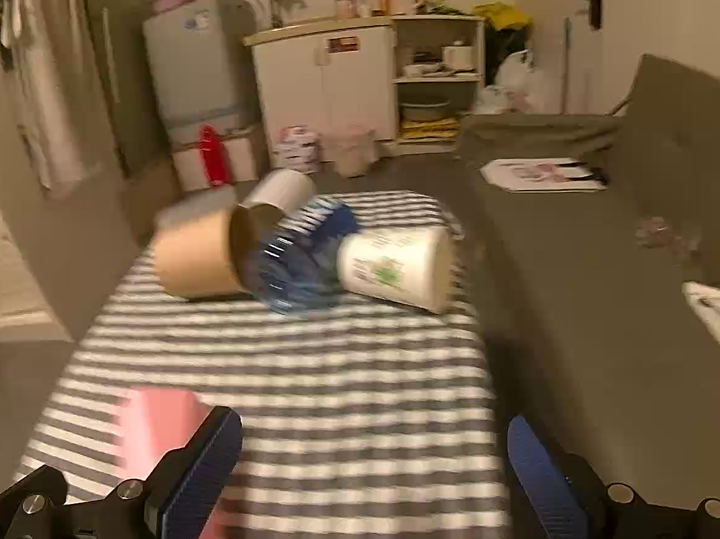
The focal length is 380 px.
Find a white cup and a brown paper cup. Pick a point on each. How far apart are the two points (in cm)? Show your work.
White cup: at (405, 266), depth ≈ 29.0 cm
Brown paper cup: at (200, 258), depth ≈ 31.5 cm
Gap across the image ≈ 18.2 cm
Depth gap = 31.5 − 29.0 = 2.5 cm
Straight-line distance = √(gap across the image² + depth gap²) = √(18.2² + 2.5²) = 18.4 cm
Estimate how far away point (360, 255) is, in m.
0.312
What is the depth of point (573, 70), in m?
1.294
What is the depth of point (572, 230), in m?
0.774
